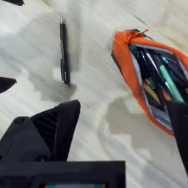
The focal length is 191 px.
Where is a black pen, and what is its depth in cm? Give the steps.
Position in the image: (64, 52)
Endpoints: (61, 17), (66, 83)
Apparent size = sqrt((66 - 61)^2 + (83 - 17)^2) = 66 px
True size ≈ 14.3 cm
Depth = focal length * true size / apparent size = 191 * 14.3 / 66 = 41.4 cm
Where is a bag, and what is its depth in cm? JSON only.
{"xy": [130, 47], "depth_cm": 30.8}
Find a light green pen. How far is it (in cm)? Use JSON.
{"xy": [168, 81], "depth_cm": 34.7}
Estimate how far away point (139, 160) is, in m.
0.400
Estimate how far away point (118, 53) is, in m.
0.338
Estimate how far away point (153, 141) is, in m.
0.395
